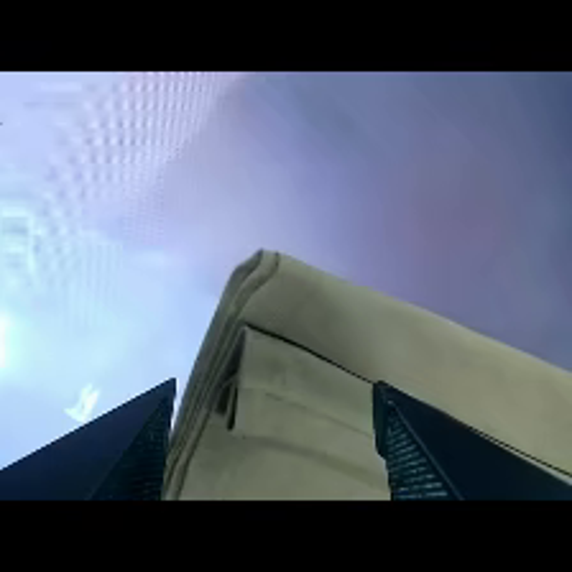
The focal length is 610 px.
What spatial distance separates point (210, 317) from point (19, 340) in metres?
0.084

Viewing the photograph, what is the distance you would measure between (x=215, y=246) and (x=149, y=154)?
51mm

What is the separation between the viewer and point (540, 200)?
34.0cm

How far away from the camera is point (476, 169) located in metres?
0.325

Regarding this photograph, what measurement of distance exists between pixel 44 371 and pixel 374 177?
0.593ft

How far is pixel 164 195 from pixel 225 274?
0.046 m

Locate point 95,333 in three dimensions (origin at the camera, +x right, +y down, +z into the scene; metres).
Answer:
(-0.076, 0.017, 0.272)

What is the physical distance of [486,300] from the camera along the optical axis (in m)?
0.337

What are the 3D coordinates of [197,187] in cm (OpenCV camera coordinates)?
(-3.1, -4.9, 28.0)

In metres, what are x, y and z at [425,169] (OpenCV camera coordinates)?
(0.081, -0.065, 0.315)

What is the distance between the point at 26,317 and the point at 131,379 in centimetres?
5.3

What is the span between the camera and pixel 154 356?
281mm

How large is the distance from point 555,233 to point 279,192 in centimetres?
16.8

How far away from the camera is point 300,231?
297 millimetres

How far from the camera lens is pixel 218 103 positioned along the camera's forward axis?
0.911 feet

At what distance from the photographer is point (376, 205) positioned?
309 millimetres

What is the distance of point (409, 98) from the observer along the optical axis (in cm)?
30.8

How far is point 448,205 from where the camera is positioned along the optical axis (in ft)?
1.058
